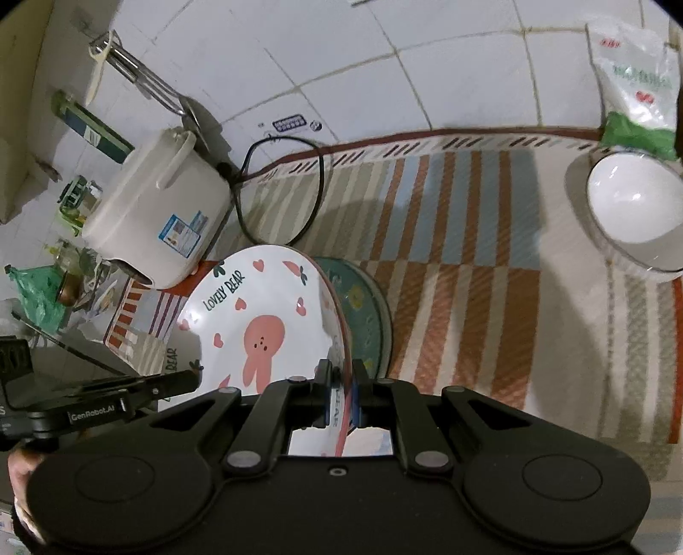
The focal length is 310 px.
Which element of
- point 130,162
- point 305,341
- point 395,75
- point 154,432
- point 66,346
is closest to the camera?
point 154,432

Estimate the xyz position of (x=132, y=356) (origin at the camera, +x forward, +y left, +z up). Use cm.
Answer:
(56.2, 43.1, -12.7)

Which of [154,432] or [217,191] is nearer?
[154,432]

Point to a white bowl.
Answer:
(632, 214)

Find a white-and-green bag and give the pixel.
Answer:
(635, 94)

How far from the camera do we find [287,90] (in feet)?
1.266

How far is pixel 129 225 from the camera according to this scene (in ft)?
1.327

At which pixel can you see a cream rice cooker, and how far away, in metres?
(157, 209), 0.432 metres

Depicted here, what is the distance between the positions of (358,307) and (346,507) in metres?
0.241

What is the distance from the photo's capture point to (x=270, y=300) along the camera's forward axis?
0.683ft

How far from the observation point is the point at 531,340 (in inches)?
8.76

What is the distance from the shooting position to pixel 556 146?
27.1 cm

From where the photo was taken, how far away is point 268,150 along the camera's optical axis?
530mm

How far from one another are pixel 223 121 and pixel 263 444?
567 mm

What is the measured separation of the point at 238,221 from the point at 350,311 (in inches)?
13.27

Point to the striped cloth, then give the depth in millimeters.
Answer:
(469, 265), 279 millimeters

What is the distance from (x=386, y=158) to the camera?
0.402 meters

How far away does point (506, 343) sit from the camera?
233 millimetres

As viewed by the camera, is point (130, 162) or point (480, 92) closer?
point (480, 92)

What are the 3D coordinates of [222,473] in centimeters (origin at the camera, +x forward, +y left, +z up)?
(5.3, 2.3, -3.5)

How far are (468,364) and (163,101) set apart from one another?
610mm
